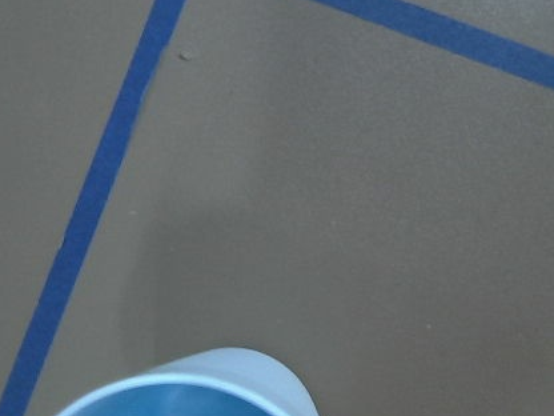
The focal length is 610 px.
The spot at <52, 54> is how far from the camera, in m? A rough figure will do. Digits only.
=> 0.22
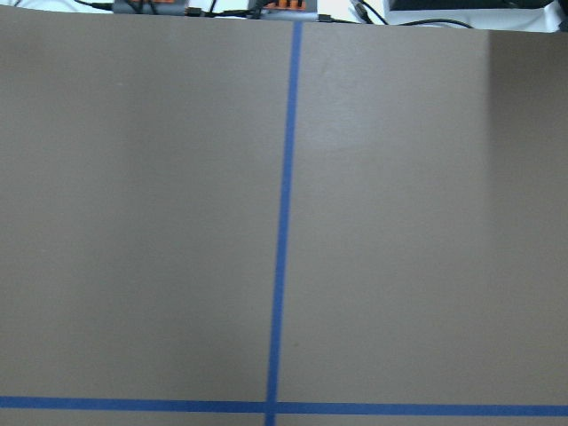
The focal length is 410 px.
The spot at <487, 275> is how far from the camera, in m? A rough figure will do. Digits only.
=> 0.41
